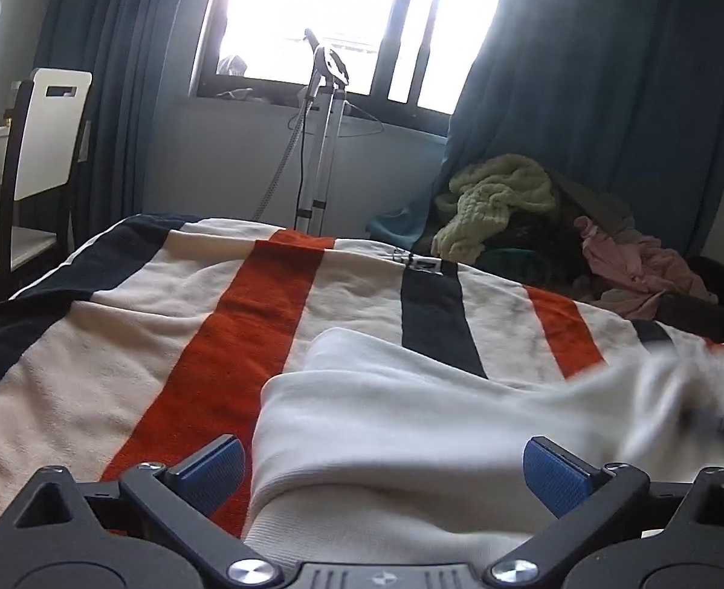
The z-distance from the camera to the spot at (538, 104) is 163 centimeters.
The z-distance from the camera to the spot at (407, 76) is 181 centimeters.
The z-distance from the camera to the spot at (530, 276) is 135 centimeters.
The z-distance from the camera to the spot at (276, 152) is 177 centimeters.
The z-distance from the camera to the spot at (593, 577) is 5 centimeters.
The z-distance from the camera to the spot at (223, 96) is 172 centimeters.
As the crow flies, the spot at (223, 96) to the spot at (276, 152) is 36 centimeters.
